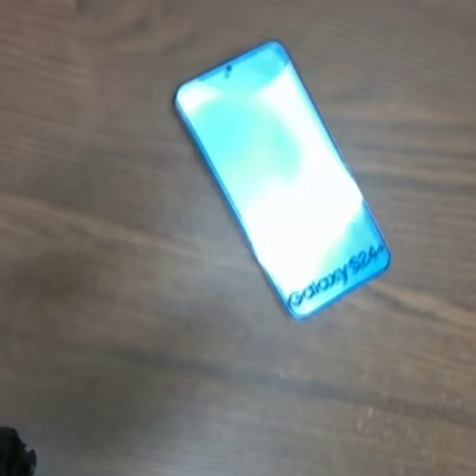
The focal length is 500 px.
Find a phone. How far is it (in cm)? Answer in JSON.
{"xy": [244, 105], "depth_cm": 29.7}
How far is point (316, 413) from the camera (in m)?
0.32
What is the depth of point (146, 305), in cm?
29.9
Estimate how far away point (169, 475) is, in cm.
30.6
